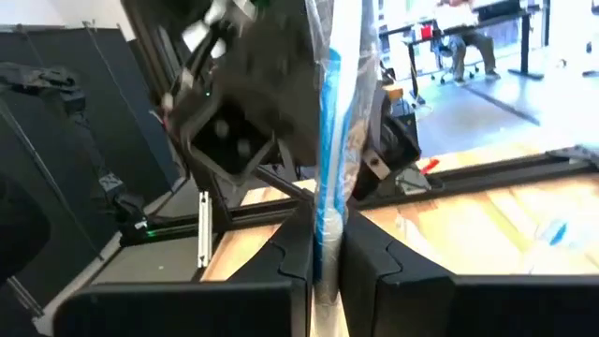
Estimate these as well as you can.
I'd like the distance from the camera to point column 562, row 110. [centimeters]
About 255.1 cm.
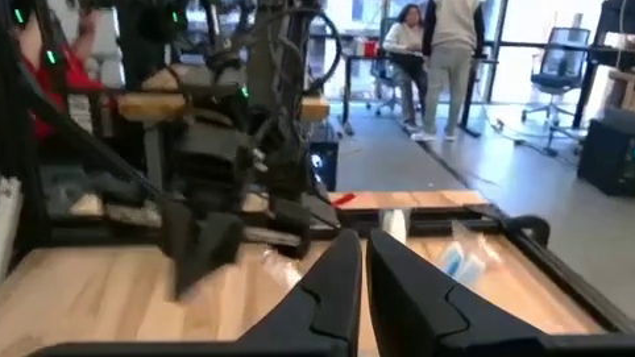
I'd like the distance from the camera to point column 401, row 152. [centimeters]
About 366.7 cm.
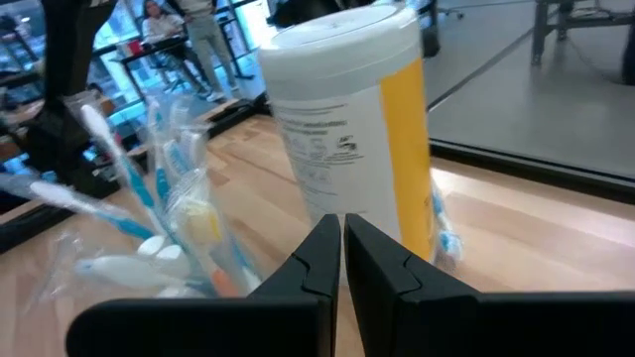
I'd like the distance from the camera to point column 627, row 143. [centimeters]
About 153.8 cm.
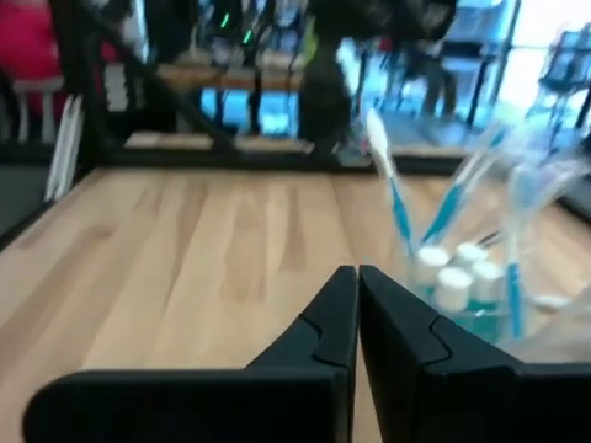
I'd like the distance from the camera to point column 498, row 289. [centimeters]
About 25.6 cm.
